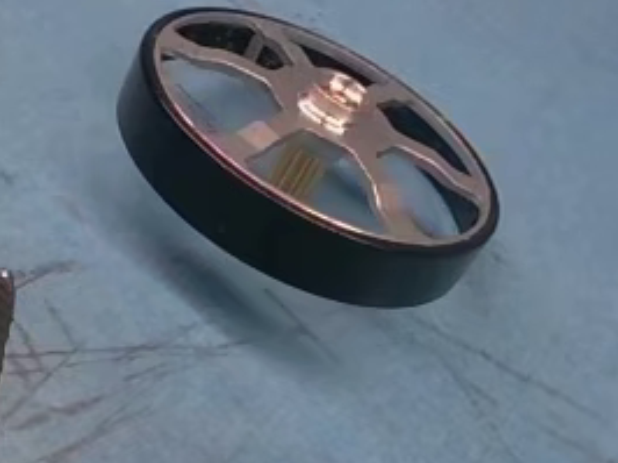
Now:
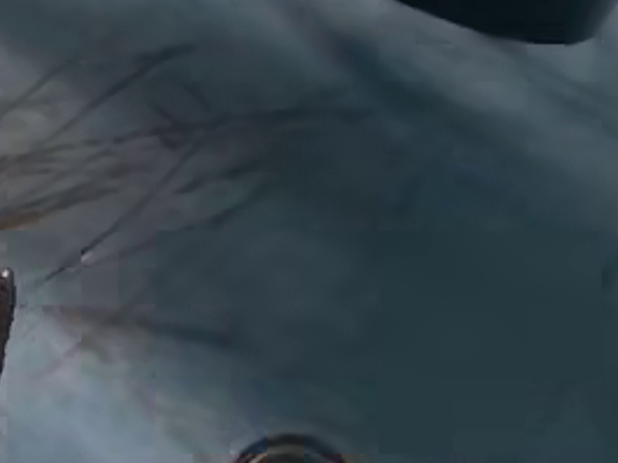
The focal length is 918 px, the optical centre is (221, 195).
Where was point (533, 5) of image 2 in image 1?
[378, 276]
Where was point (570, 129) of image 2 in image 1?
[419, 375]
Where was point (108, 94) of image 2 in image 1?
out of view
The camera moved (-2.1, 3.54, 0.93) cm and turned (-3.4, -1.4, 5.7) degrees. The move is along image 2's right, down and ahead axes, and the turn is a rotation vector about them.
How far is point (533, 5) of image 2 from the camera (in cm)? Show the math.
In image 1: (378, 276)
Lens distortion: small
Corrected for the turn = (378, 276) rotated by (3.4, 1.4, -5.7) degrees = (405, 205)
Shift in y = 205 − 5 = 200 px
Pixels from centre = 205 − 195 = 10 px
Depth = (focal length × move down − pixels from centre × move ahead) / shift = (918 × 3.54 − 10 × 0.93) / 200 = (3249.72 − 9.3) / 200 = 3240.42 / 200 = 16.2 cm
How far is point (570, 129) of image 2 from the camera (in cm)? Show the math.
In image 1: (419, 375)
Lens distortion: small
Corrected for the turn = (419, 375) rotated by (3.4, 1.4, -5.7) degrees = (455, 298)
Shift in y = 298 − 129 = 169 px
Pixels from centre = 298 − 195 = 103 px
Depth = (focal length × move down − pixels from centre × move ahead) / shift = (918 × 3.54 − 103 × 0.93) / 169 = (3249.72 − 95.79) / 169 = 3153.93 / 169 = 18.7 cm
